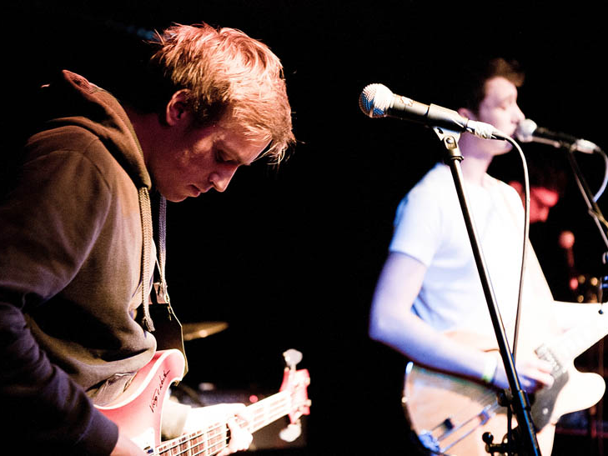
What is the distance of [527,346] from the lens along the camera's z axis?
2.12 m

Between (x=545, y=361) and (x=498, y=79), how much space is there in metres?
1.32

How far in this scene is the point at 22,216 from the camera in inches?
38.0

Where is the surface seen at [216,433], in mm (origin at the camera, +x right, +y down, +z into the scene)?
(-322, 758, 1846)

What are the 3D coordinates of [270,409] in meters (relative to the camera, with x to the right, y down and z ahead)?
(-0.14, 0.78, 2.15)

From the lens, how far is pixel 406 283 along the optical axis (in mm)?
2162

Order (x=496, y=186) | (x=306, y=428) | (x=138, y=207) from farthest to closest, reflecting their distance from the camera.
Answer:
1. (x=306, y=428)
2. (x=496, y=186)
3. (x=138, y=207)

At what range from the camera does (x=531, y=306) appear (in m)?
2.24

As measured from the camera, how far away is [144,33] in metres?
2.54

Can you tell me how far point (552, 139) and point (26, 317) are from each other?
7.27 feet

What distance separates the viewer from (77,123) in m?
1.20

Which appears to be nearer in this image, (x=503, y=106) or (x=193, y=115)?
(x=193, y=115)

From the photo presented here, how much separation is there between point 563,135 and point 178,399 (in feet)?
9.91

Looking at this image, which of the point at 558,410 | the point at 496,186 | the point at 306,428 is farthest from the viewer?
the point at 306,428

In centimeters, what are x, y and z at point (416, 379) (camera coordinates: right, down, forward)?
(46, 62, 208)

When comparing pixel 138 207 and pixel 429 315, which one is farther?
pixel 429 315

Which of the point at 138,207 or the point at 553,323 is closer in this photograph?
the point at 138,207

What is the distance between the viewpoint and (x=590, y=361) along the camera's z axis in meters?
2.61

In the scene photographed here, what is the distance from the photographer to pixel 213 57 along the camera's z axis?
143cm

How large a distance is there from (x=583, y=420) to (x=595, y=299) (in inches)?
24.0

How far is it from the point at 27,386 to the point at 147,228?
0.55m

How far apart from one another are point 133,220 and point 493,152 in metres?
1.78

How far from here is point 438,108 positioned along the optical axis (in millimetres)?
1366
